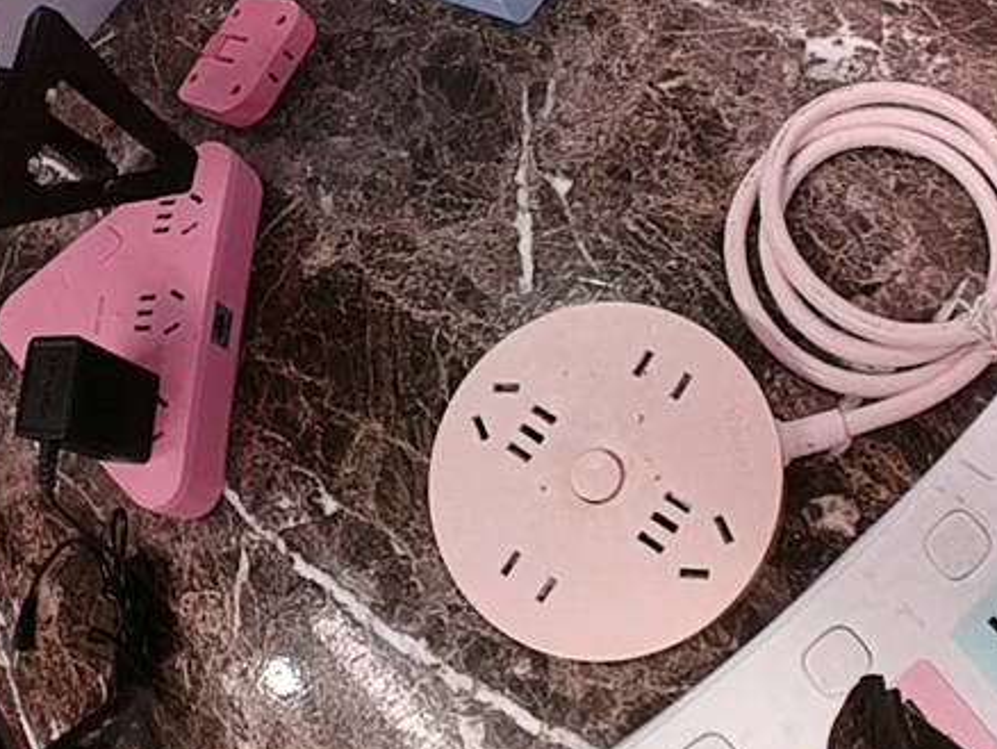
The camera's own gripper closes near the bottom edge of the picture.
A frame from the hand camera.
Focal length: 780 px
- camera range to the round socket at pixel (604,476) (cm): 20.5
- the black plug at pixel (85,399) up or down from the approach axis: down
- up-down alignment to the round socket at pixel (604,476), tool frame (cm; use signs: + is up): -3.3
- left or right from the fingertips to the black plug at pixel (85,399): left
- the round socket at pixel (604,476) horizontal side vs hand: right
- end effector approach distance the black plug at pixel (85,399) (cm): 13.7
